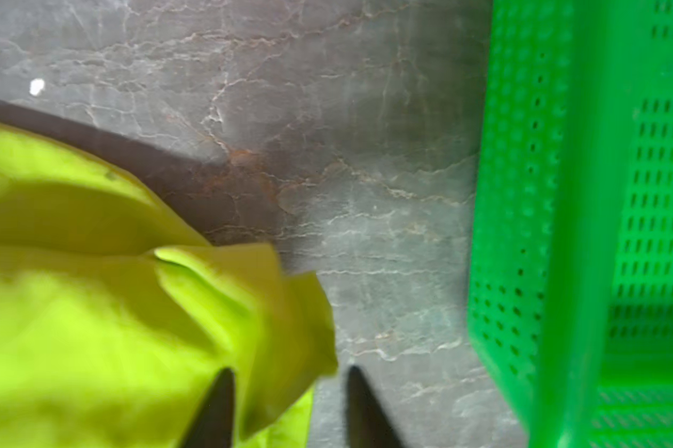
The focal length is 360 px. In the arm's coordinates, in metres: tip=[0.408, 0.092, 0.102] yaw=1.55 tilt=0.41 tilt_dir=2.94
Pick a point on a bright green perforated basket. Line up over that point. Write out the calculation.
Bright green perforated basket: pixel (665, 153)
Spot straight below the gripper: (266, 280)
Error right in the image ≈ 0.210 m
Error up in the image ≈ 0.059 m
Image right, in the arm's axes = (cos(yaw), sin(yaw)) = (cos(1.55), sin(1.55)) = (0.021, 1.000)
Image up, in the arm's axes = (-sin(yaw), cos(yaw)) = (-1.000, 0.021)
Move = error right × image right + error up × image up = 0.210 × (0.021, 1.000) + 0.059 × (-1.000, 0.021) = (-0.055, 0.211) m
Goal = tip + move = (0.408, 0.092) + (-0.055, 0.211) = (0.353, 0.303) m
Distance to move = √((-0.055)² + 0.211²) = 0.218 m
Lined up to begin with (within 0.02 m)? 0.218 ≥ 0.02, so no
